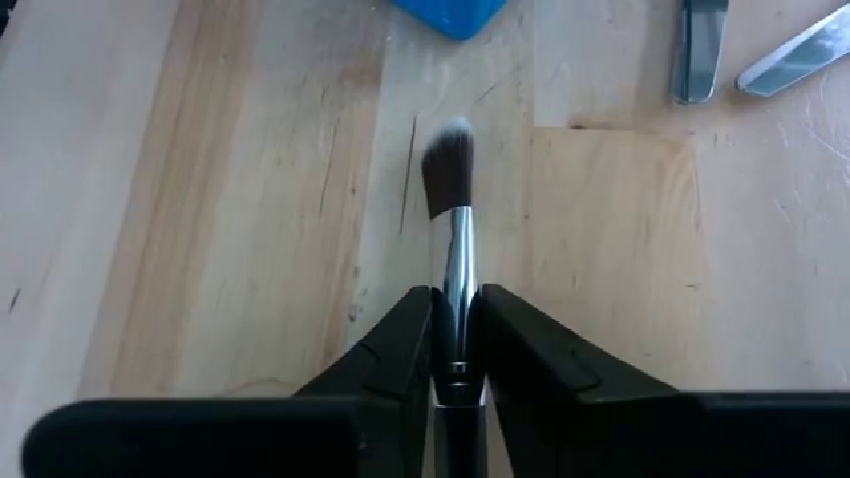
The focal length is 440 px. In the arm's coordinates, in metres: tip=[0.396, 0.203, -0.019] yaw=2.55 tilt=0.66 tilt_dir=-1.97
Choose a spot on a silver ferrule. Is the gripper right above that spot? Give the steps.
Silver ferrule: at (460, 312)
Going straight down, the gripper lands at: (462, 313)
Error right in the picture ≈ 0.001 m
Error up in the picture ≈ -0.002 m
Picture right, in the arm's axes = (cos(yaw), sin(yaw)) = (cos(2.55), sin(2.55)) = (-0.830, 0.558)
Picture up, in the arm's axes = (-sin(yaw), cos(yaw)) = (-0.558, -0.830)
Move = error right × picture right + error up × picture up = 0.001 × (-0.830, 0.558) + (-0.002) × (-0.558, -0.830) = (0.000, 0.002) m
Target = tip + move = (0.396, 0.203) + (0.000, 0.002) = (0.396, 0.205) m
Distance to move = √(0.000² + 0.002²) = 0.002 m
Lined up (within 0.02 m)? 0.002 < 0.02, so yes
